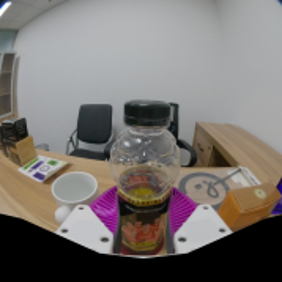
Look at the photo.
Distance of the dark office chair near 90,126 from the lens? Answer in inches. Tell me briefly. The depth is 51.4 inches.
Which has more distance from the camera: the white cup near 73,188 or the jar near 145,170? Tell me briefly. The white cup, by depth.
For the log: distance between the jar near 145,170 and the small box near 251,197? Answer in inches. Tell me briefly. The distance is about 9.7 inches.
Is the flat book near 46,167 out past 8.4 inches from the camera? Yes
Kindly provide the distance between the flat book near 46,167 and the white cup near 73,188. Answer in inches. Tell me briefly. About 9.0 inches apart.
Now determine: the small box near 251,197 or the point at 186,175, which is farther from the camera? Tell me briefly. My answer is the point at 186,175.
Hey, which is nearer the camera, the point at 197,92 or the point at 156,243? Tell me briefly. Going with the point at 156,243.
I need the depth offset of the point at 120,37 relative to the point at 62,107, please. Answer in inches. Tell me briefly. Roughly -13.0 inches.
